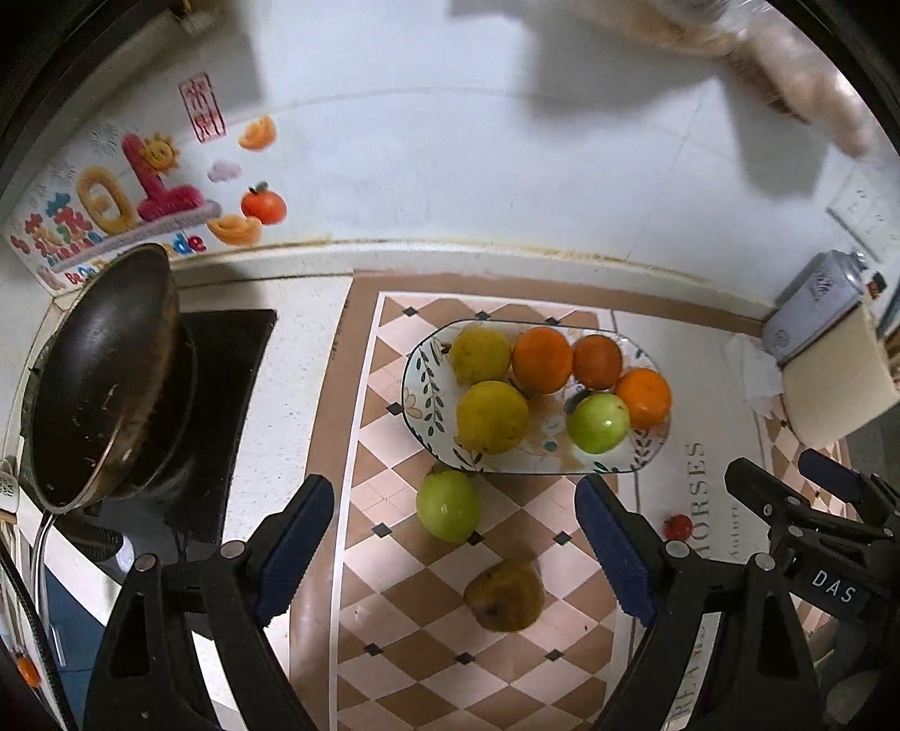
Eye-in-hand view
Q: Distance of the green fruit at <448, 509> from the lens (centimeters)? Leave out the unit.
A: 25
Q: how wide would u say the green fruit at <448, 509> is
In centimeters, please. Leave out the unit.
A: 5
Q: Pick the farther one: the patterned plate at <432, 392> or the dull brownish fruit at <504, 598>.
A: patterned plate
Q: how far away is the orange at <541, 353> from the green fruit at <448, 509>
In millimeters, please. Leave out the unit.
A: 154
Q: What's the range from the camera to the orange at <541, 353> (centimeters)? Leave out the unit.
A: 30
